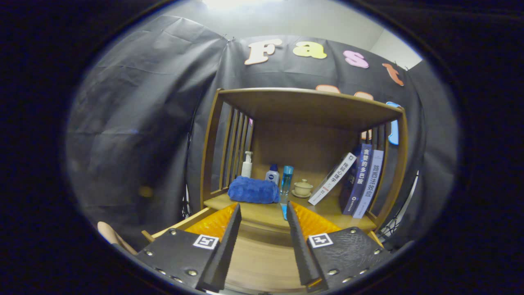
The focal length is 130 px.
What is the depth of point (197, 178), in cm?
68.3
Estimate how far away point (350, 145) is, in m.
0.542
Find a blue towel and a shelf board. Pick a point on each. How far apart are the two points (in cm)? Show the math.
Blue towel: at (251, 191), depth ≈ 40.6 cm
Shelf board: at (263, 214), depth ≈ 34.0 cm
Gap in the image plane ≈ 7.0 cm
Depth gap = 40.6 - 34.0 = 6.6 cm
Straight-line distance = sqrt(gap in the image plane^2 + depth gap^2) = sqrt(7.0^2 + 6.6^2) = 9.6 cm
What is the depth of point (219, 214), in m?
0.108
